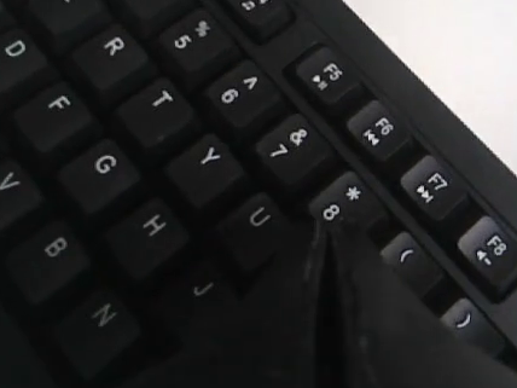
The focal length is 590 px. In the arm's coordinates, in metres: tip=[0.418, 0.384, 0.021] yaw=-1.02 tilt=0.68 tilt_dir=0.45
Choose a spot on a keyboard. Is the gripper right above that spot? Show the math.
Keyboard: at (160, 94)
Where the gripper would land: (322, 297)
Offset right in the picture ~ -0.039 m
Offset up in the picture ~ 0.047 m
Picture right, in the arm's axes = (cos(yaw), sin(yaw)) = (cos(-1.02), sin(-1.02)) = (0.523, -0.852)
Picture up, in the arm's axes = (-sin(yaw), cos(yaw)) = (0.852, 0.523)
Move = offset right * picture right + offset up * picture up = -0.039 * (0.523, -0.852) + 0.047 * (0.852, 0.523) = (0.020, 0.058) m
New position = tip + move = (0.418, 0.384) + (0.020, 0.058) = (0.438, 0.442) m
Distance to move = sqrt(0.020**2 + 0.058**2) = 0.061 m
Lined up (within 0.02 m)? 0.061 >= 0.02, so no
